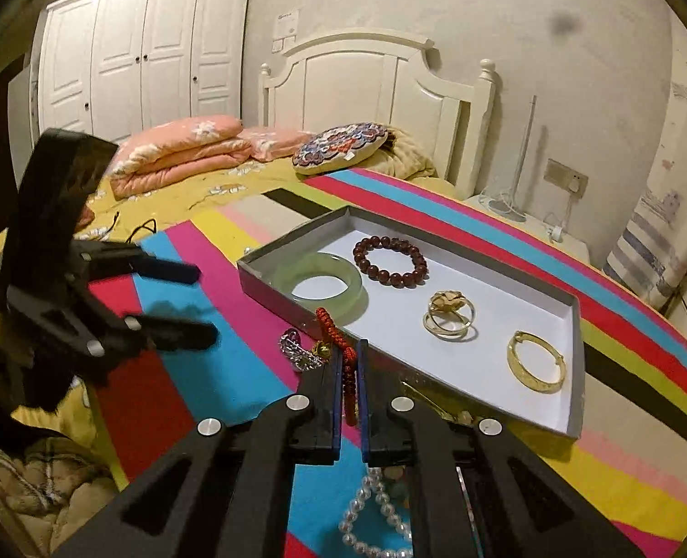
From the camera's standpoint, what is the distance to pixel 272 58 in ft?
4.961

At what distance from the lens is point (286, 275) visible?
25.3cm

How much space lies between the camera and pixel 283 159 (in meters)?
1.291

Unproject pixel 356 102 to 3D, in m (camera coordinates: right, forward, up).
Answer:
(0.060, 1.225, 0.891)

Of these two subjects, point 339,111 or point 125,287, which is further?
point 339,111

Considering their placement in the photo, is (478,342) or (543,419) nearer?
(543,419)

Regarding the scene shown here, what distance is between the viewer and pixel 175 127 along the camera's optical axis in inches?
39.27

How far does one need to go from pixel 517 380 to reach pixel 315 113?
1662mm

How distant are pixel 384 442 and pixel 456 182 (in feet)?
3.955

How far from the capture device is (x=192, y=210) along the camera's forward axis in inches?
30.62

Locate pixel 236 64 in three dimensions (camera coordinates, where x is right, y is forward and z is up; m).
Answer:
(-0.888, 1.690, 1.767)

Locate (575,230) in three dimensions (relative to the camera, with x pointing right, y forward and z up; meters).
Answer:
(0.892, 0.798, 0.187)

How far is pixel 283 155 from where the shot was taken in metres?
1.321

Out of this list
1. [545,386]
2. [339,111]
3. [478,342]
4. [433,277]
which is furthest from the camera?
[339,111]

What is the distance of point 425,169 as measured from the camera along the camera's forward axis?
3.515ft

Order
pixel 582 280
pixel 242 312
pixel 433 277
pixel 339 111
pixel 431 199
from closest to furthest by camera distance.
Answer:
pixel 242 312 < pixel 433 277 < pixel 582 280 < pixel 431 199 < pixel 339 111

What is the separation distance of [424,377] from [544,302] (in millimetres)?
189

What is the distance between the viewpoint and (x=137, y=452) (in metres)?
0.118

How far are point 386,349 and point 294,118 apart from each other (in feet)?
5.810

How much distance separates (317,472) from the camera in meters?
0.131

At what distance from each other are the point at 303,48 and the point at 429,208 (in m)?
1.536

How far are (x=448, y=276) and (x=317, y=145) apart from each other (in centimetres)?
87.9

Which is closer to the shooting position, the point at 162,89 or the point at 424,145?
the point at 424,145
